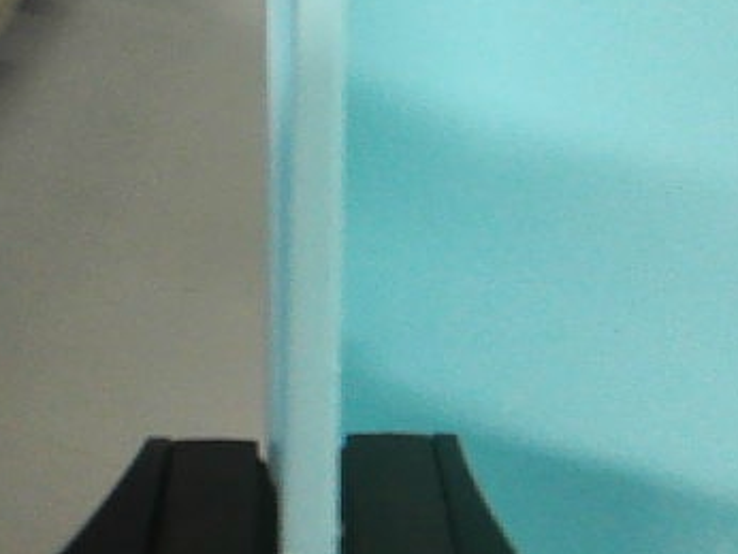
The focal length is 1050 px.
Tell me how far it is between the spot at pixel (474, 367) and the pale aqua bin at (647, 163).
2.1 inches
Camera distance of the pale aqua bin at (647, 163)?
8.3 inches
Work out how far the spot at pixel (363, 216) is from the camera's viewpoint.
8.8 inches
Which object has the greater depth, the spot at pixel (289, 489) or the spot at pixel (562, 139)?
the spot at pixel (562, 139)
